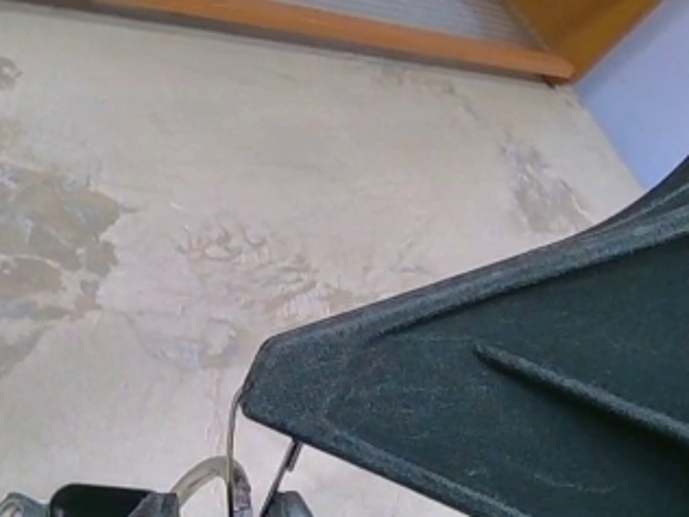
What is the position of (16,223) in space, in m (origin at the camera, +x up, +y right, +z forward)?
(0.015, -0.137, 0.349)

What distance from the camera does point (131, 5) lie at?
47.8 cm

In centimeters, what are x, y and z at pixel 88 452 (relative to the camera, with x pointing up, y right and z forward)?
(-7.2, -9.6, 30.6)

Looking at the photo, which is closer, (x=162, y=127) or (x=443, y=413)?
(x=443, y=413)

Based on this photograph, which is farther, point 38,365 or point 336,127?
point 336,127

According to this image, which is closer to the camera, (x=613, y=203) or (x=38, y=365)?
(x=38, y=365)

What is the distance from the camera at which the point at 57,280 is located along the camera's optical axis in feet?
1.129

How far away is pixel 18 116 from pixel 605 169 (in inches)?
18.85

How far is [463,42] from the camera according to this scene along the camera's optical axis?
63.7cm

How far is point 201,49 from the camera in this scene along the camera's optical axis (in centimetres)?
49.3

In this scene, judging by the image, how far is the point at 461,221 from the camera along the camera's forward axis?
0.544 meters

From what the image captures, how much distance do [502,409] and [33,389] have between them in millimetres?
230

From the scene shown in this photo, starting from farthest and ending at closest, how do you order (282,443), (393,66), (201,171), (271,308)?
(393,66) → (201,171) → (271,308) → (282,443)

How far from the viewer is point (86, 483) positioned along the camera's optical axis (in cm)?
29.9

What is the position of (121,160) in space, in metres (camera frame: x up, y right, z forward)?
(0.046, -0.107, 0.405)

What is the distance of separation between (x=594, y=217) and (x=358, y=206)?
233 mm

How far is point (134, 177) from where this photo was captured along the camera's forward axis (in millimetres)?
403

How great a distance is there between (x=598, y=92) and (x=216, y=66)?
1.332ft

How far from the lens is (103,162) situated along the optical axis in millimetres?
398

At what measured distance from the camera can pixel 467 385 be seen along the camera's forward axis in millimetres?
130

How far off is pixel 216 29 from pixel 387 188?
0.448ft

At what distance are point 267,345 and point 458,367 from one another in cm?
2.9

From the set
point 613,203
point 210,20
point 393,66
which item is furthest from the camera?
point 613,203
